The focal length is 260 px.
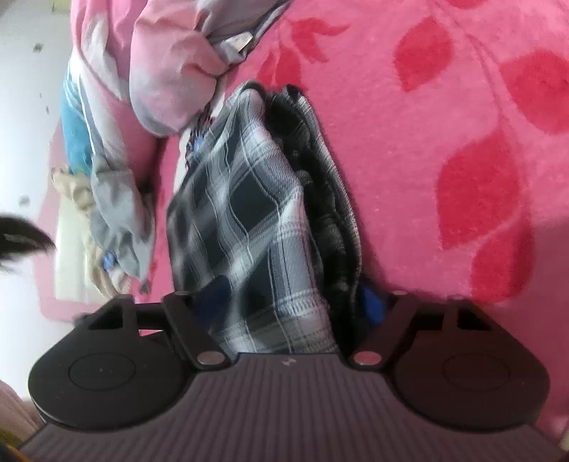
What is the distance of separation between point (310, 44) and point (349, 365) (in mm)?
236

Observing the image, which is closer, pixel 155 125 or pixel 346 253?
pixel 346 253

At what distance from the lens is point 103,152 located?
19.19 inches

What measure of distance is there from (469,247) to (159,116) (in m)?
0.41

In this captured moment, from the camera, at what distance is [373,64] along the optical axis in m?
0.14

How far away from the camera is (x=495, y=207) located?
8.8 cm

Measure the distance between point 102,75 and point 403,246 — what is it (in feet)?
1.73

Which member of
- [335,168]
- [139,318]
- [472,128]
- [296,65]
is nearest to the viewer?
[139,318]

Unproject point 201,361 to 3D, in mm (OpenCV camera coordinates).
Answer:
(-21, 33, 54)

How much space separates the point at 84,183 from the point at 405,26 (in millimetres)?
957

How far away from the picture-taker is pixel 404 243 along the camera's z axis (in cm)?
12.3

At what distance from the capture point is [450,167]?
0.11 metres

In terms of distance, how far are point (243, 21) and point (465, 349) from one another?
0.35 m

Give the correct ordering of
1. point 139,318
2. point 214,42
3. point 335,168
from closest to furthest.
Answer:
point 139,318, point 335,168, point 214,42

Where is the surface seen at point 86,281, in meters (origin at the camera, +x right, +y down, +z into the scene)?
(-1.169, 0.355, 1.183)

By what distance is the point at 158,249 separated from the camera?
52.6 cm

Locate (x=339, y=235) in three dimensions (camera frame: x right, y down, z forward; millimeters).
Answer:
(27, 8, 142)

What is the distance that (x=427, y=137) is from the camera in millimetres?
117

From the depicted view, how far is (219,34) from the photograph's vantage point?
26.3 centimetres

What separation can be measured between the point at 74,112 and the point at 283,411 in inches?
36.49

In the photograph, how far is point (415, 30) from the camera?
119 mm

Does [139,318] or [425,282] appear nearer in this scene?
[139,318]

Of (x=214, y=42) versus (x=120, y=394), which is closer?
(x=120, y=394)
